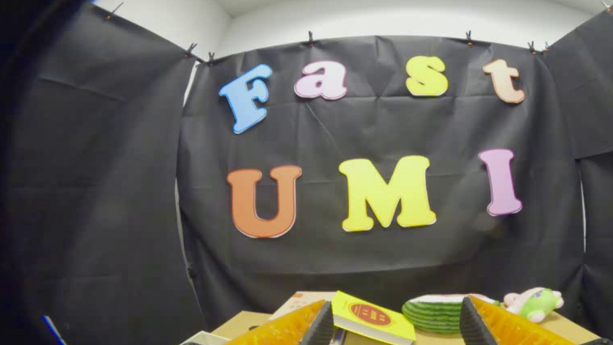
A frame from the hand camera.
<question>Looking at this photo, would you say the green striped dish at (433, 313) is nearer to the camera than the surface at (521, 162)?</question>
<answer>yes</answer>
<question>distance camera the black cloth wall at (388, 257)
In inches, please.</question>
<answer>It's roughly 34.6 inches from the lens.</answer>
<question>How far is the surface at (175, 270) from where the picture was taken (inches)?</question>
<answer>Looks like 41.7 inches.</answer>
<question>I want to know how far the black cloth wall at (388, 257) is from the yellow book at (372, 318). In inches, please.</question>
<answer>About 12.8 inches.</answer>
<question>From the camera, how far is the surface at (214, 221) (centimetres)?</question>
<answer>About 111.0 centimetres.</answer>
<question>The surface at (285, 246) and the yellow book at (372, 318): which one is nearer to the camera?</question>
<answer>The yellow book at (372, 318), by the look of it.</answer>
